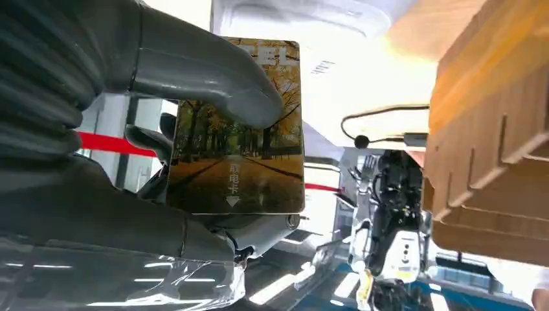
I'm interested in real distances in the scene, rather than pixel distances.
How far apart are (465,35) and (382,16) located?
74 millimetres

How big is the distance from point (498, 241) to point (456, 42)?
13.4 centimetres

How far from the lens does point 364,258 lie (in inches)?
79.30

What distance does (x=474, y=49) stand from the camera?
149mm

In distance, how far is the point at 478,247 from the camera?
18.9cm

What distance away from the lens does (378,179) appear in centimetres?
212.8

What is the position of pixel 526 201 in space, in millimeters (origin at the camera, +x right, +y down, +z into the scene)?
(127, 22, 140)

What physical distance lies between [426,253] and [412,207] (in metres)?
0.366

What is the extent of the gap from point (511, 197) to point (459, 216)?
0.101 ft

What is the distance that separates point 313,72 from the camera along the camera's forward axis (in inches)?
7.30

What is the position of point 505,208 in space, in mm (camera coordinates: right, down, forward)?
(116, 26, 140)

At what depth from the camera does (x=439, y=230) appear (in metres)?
0.195

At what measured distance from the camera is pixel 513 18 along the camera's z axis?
118 mm

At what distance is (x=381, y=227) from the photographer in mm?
2054

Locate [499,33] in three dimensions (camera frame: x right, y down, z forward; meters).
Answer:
(0.102, -0.056, 0.126)

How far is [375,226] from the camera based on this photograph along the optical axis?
2053mm
